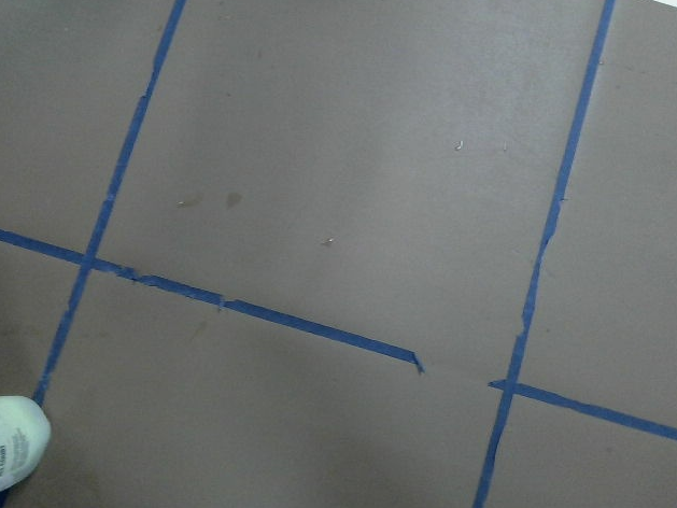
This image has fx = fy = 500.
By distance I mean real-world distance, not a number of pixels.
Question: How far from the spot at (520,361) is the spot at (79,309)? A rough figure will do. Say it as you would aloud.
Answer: three hundred ninety-five millimetres

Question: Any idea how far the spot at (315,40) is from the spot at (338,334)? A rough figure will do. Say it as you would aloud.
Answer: two hundred seventy-nine millimetres

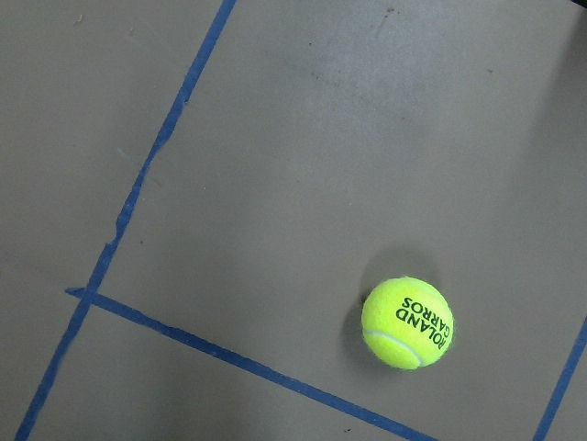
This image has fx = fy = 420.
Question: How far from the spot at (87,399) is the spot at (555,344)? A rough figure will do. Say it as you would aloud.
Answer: four hundred millimetres

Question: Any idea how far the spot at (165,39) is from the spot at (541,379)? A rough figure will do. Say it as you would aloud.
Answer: four hundred thirty-two millimetres

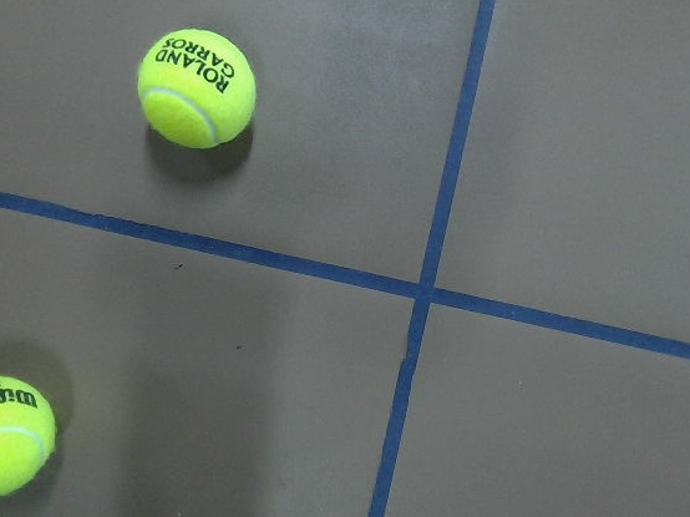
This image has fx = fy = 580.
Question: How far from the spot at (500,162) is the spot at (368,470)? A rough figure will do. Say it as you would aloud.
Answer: two hundred seventeen millimetres

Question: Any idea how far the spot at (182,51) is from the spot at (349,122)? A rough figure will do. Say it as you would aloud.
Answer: one hundred fifteen millimetres

